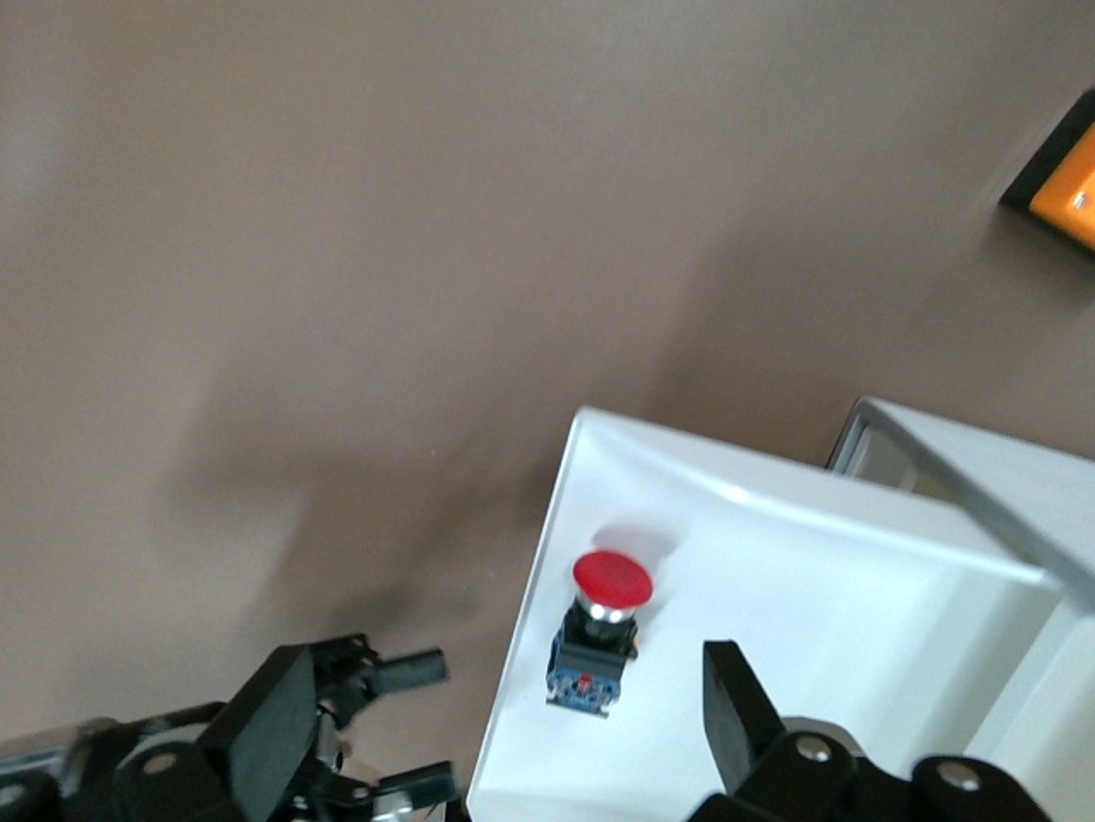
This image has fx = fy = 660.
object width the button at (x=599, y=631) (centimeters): 3.8
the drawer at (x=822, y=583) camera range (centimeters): 32.6
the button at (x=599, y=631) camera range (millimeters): 316
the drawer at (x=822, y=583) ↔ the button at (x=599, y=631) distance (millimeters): 113
